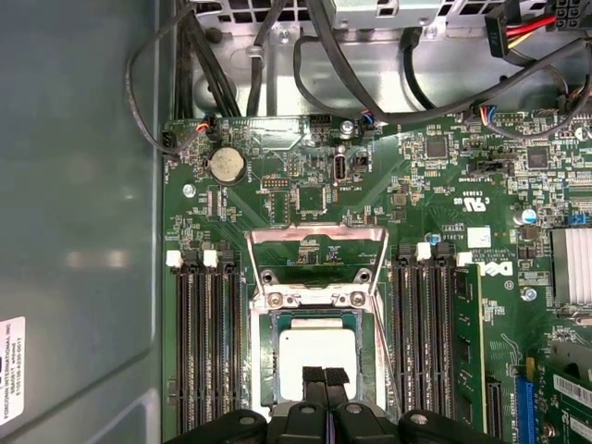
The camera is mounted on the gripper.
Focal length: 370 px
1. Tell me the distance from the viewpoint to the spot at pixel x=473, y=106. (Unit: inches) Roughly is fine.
about 8 in
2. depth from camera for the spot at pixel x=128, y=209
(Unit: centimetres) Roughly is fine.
about 18 cm
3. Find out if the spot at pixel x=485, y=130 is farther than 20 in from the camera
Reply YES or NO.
NO
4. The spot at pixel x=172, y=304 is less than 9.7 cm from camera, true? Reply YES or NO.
NO
